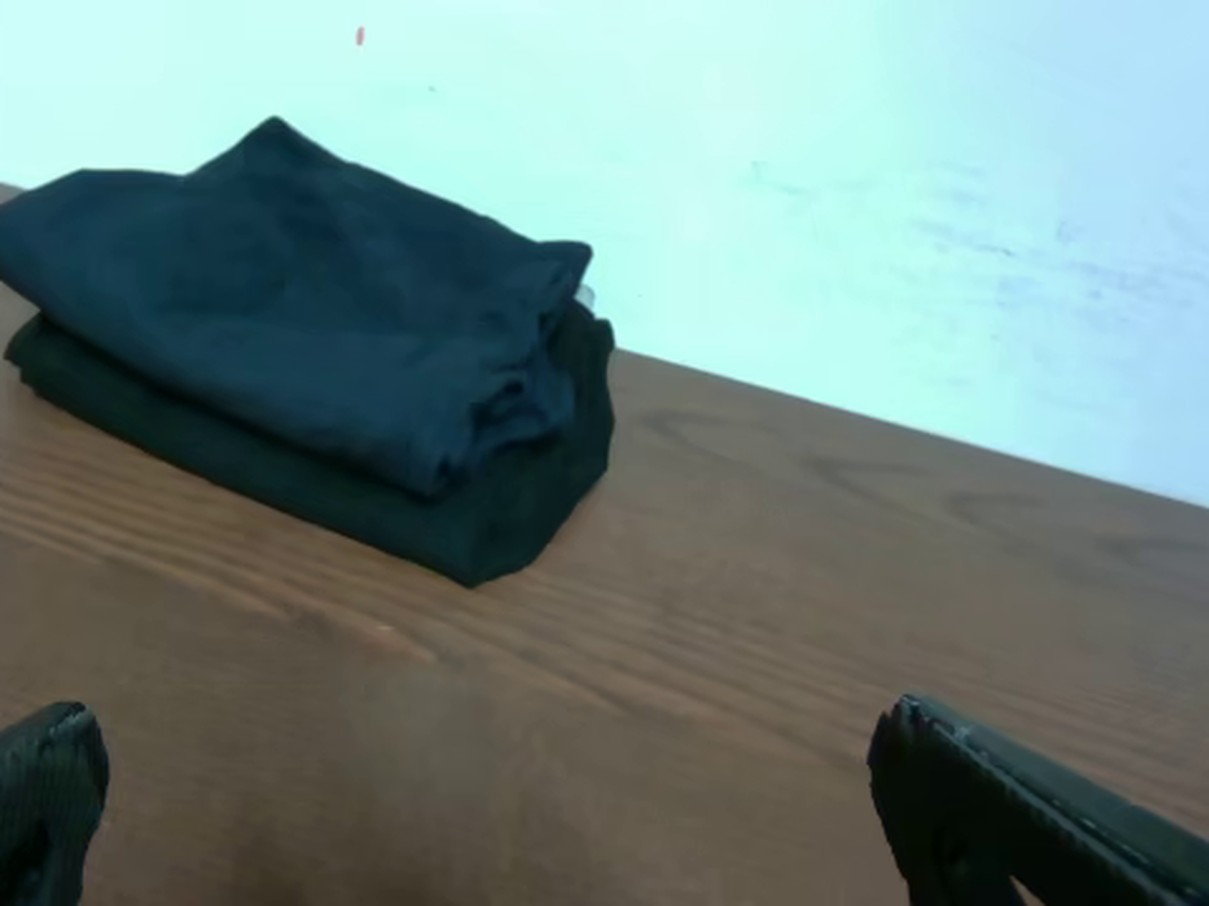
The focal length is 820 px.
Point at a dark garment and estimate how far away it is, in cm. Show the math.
Position in the image: (316, 293)
Edge pixels: (48, 184), (570, 398)
Size in pixels = √((570 − 48)² + (398 − 184)²) = 564 px
Physical size ≈ 27.3 cm
Depth = focal length × physical size / size in pixels = 820 × 27.3 / 564 = 39.7 cm
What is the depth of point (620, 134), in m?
0.55
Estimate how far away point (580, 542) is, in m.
0.41
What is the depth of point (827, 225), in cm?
55.4
